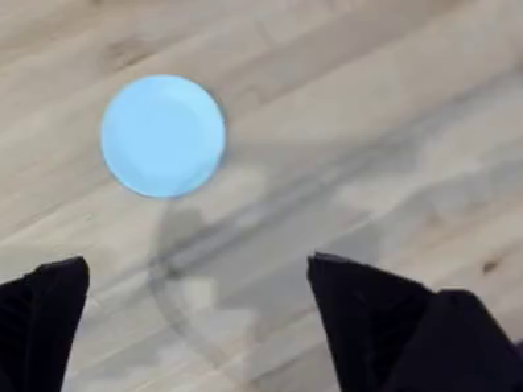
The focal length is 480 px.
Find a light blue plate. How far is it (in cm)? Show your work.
Pixel: (164, 133)
Edges: (101, 136), (225, 136)
Span in the image = 225 - 101 = 124 px
Real span: about 11.5 cm
Depth = focal length * real span / span in the image = 480 * 11.5 / 124 = 44.5 cm
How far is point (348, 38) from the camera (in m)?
0.46
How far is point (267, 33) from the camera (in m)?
0.46
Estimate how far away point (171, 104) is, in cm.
45.0
